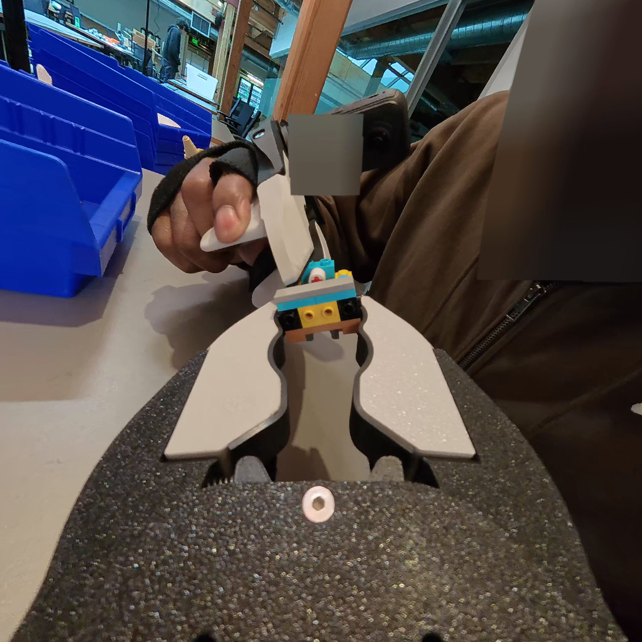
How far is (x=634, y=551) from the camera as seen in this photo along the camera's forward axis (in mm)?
159

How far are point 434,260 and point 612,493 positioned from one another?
229 mm

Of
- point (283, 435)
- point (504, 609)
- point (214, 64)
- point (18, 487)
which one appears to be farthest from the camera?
point (214, 64)

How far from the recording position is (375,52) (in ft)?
13.107

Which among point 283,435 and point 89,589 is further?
point 283,435

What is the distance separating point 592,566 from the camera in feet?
0.561

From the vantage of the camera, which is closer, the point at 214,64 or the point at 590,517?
the point at 590,517

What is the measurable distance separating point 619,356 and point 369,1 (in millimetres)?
4959

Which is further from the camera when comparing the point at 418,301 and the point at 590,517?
the point at 418,301

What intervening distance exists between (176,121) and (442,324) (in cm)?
85.9

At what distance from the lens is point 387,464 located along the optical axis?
5.9cm

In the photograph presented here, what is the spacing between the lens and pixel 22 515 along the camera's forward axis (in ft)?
0.365

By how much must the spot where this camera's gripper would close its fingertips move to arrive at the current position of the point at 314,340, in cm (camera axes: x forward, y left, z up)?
(14.9, 0.7, -3.1)

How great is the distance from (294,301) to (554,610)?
0.096 meters

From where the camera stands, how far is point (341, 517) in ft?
0.158

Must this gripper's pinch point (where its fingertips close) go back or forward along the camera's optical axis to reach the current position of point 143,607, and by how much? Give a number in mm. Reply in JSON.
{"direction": "back", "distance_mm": 106}

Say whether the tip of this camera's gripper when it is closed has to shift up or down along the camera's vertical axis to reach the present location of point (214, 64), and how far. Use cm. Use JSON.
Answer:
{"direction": "up", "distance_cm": 467.1}

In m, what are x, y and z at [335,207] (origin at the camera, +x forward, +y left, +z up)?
(0.387, -0.021, 0.164)

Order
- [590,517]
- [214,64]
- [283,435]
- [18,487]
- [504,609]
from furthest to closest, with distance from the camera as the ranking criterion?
[214,64] → [590,517] → [18,487] → [283,435] → [504,609]

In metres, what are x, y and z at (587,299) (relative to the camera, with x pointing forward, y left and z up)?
(0.199, -0.197, 0.016)

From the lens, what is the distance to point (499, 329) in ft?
0.787

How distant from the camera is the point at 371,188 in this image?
1.274 ft

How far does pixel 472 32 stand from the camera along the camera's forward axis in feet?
8.529

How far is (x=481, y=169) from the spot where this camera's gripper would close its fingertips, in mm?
258

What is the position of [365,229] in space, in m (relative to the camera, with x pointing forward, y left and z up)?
(0.394, -0.065, 0.134)

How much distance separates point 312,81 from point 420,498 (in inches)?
71.47

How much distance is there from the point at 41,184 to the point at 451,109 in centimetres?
545.0
